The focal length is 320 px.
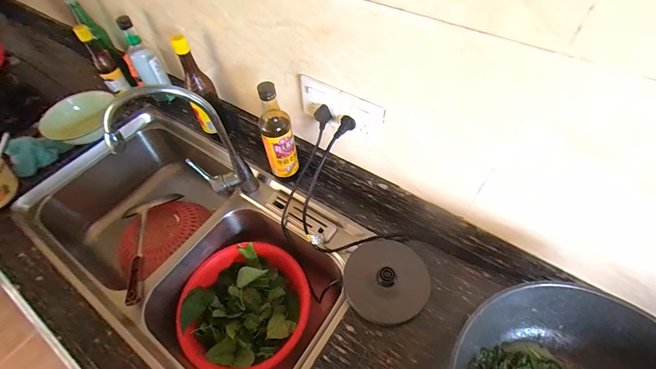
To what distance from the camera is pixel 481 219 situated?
57.7 cm

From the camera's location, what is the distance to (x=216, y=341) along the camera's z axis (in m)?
0.68

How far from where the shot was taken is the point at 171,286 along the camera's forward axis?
701mm

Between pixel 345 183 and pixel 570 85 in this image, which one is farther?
pixel 345 183

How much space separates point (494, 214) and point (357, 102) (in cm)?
30.8

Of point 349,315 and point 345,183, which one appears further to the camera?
point 345,183

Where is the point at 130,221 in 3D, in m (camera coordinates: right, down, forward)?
(-0.576, 0.108, 0.926)

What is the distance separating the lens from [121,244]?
0.93 metres

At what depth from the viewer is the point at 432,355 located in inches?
20.86

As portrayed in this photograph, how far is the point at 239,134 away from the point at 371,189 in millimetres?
399

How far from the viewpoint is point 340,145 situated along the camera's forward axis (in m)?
0.68

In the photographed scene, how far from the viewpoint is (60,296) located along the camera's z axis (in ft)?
2.05

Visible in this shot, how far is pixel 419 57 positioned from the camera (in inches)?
16.79

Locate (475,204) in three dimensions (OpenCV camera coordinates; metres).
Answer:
(0.260, 0.035, 0.559)

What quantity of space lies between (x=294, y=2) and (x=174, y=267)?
57.1 cm

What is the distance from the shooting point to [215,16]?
0.61 meters

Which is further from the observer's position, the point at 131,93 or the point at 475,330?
the point at 131,93

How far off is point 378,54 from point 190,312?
0.65 m

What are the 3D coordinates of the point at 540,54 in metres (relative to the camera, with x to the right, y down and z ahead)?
(0.233, -0.142, 0.347)

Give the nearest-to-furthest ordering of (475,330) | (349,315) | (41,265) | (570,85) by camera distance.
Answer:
(570,85), (475,330), (349,315), (41,265)

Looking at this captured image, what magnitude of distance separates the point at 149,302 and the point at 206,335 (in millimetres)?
138

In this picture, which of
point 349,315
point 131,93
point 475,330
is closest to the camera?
point 475,330

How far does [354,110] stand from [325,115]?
0.218 feet
